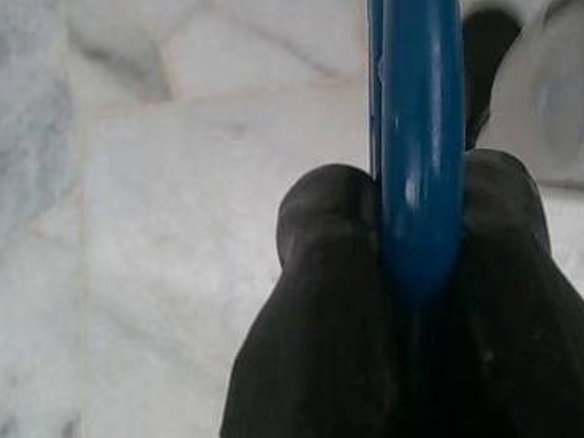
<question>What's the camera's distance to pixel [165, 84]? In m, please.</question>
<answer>0.610 metres.</answer>
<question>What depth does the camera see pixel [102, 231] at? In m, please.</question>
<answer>0.659 metres.</answer>
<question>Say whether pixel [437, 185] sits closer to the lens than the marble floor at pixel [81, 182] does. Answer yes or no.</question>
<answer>Yes.</answer>
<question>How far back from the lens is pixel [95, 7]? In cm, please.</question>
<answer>60.0 centimetres.</answer>
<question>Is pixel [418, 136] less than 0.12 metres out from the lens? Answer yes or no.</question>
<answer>Yes.</answer>
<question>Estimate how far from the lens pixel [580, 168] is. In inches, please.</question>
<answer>10.0 inches.</answer>
